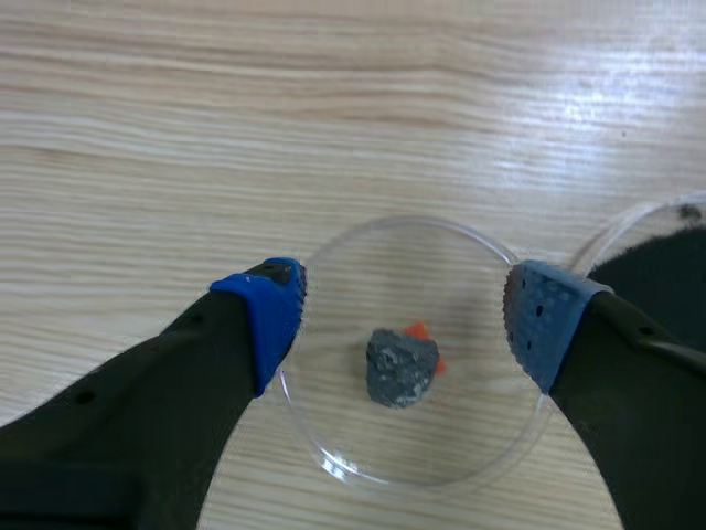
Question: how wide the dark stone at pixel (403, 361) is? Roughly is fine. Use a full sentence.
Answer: Measured across, the dark stone at pixel (403, 361) comes to 2 cm.

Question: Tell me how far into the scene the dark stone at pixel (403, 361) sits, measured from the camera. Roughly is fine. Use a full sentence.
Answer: Seen from the camera, the dark stone at pixel (403, 361) lies at a depth of 13 cm.

